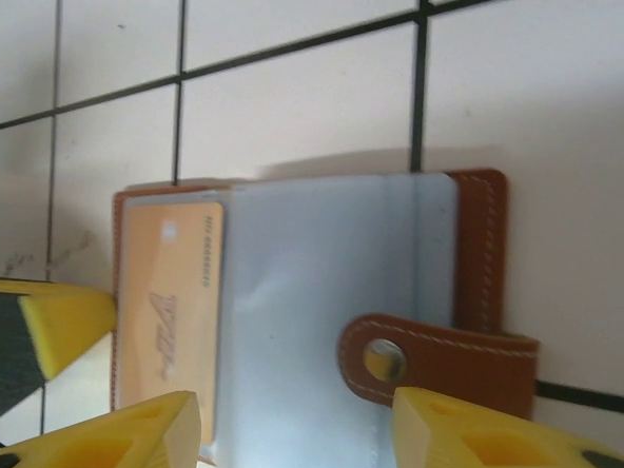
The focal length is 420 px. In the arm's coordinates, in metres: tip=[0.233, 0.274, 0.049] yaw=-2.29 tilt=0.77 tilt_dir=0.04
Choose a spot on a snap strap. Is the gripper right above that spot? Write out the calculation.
Snap strap: pixel (413, 364)
Spot straight below the gripper: (341, 390)
Gap right in the picture ≈ 0.020 m
Gap up in the picture ≈ 0.008 m
Picture right, in the arm's axes = (cos(yaw), sin(yaw)) = (cos(-2.29), sin(-2.29)) = (-0.659, -0.752)
Picture up, in the arm's axes = (-sin(yaw), cos(yaw)) = (0.752, -0.659)
Move = gap right * picture right + gap up * picture up = 0.020 * (-0.659, -0.752) + 0.008 * (0.752, -0.659) = (-0.007, -0.020) m
Goal = tip + move = (0.233, 0.274) + (-0.007, -0.020) = (0.226, 0.254) m
Distance to move = sqrt((-0.007)^2 + (-0.020)^2) = 0.021 m
Lined up (within 0.02 m)? 0.021 >= 0.02, so no
